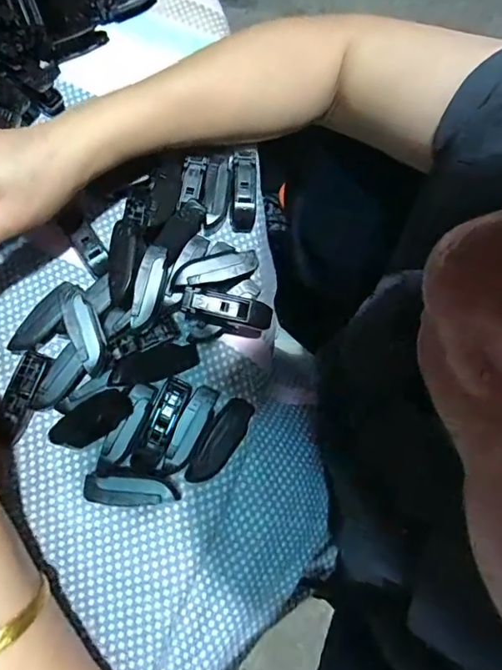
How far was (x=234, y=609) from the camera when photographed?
1.188 ft

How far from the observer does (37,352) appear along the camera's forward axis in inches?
11.87

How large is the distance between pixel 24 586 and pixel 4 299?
167 millimetres

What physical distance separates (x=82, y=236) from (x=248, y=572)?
0.268m

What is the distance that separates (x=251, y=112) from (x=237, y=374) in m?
0.170

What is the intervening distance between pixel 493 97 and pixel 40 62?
30.3 centimetres

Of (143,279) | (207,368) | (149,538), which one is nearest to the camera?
(143,279)

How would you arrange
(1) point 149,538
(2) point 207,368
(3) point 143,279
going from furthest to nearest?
(1) point 149,538 > (2) point 207,368 > (3) point 143,279

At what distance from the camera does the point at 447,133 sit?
259mm

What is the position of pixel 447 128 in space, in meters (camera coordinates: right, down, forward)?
(0.110, -0.121, 0.258)

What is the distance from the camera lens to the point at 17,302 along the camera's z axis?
0.305 m

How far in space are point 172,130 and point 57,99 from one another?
0.112m

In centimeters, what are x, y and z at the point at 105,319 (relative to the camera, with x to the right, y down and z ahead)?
(-9.4, -1.4, 29.4)

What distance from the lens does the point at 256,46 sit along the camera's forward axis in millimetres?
274

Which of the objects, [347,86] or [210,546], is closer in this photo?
[347,86]

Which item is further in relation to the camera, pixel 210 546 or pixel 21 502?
pixel 210 546

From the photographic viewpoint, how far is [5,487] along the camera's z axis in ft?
0.968

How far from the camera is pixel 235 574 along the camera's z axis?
0.374m

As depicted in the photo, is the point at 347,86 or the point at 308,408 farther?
the point at 308,408

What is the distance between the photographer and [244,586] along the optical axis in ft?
1.215

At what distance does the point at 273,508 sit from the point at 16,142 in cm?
31.2

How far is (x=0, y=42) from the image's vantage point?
0.280 meters

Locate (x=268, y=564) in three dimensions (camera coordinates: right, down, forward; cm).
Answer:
(0.9, 15.6, 37.5)
